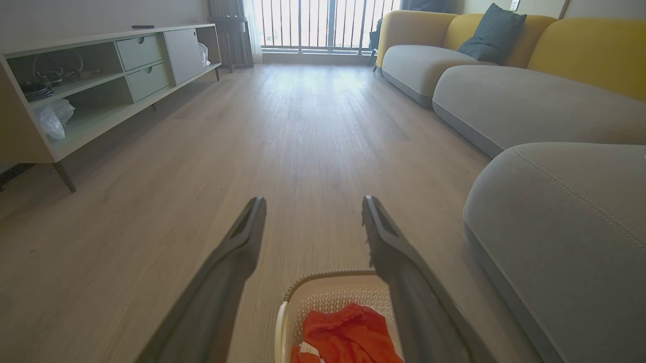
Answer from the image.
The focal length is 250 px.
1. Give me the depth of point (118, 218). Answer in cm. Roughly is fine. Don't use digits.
eighty centimetres
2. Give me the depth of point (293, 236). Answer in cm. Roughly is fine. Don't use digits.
seventy-six centimetres
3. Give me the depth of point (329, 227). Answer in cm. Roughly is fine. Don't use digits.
seventy-nine centimetres
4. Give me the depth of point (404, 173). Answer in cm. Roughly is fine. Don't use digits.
one hundred eight centimetres
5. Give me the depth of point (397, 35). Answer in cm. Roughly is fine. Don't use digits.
two hundred forty-one centimetres
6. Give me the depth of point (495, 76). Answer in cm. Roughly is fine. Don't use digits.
one hundred eighteen centimetres
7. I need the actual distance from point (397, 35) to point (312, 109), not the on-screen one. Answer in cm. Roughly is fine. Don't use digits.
one hundred thirty-nine centimetres
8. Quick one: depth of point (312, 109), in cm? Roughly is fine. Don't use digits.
one hundred seventy-five centimetres
